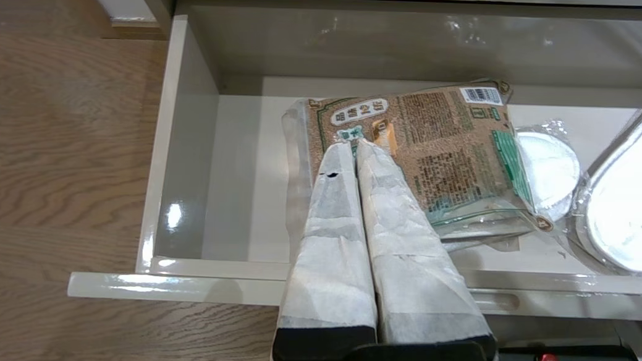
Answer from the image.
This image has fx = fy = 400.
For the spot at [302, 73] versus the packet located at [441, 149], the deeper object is the spot at [302, 73].
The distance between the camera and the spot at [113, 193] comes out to 95.2 cm.
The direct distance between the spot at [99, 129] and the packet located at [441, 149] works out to 86.2 cm.
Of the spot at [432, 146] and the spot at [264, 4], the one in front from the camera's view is the spot at [264, 4].
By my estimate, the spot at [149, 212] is 37.7 cm from the camera.
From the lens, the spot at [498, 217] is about 44.7 cm away.
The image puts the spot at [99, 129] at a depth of 99.2 cm.
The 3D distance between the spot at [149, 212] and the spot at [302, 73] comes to 29.6 cm.
